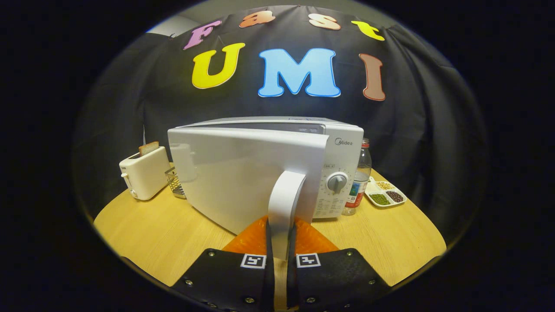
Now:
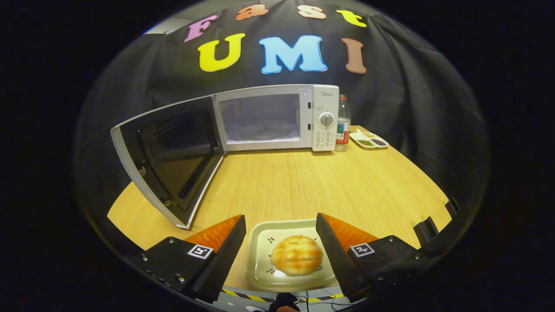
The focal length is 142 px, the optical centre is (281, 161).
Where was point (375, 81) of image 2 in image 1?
[393, 111]
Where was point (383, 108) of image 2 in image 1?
[400, 145]
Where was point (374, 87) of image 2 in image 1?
[393, 119]
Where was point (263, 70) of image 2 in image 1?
[261, 92]
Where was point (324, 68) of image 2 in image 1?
[337, 93]
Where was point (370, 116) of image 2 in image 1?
[384, 156]
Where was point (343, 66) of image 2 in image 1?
[359, 92]
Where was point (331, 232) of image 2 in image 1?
on the gripper
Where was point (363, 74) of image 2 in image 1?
[381, 102]
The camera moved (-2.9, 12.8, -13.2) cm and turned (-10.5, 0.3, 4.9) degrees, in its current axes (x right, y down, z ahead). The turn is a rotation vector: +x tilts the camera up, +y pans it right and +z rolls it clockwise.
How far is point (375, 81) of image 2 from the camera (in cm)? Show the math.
Match in image 1: (393, 111)
Lens distortion: too large to triangulate
Estimated depth ≈ 54.1 cm
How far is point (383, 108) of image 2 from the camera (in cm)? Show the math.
Match in image 1: (400, 145)
Lens distortion: too large to triangulate
Estimated depth ≈ 60.1 cm
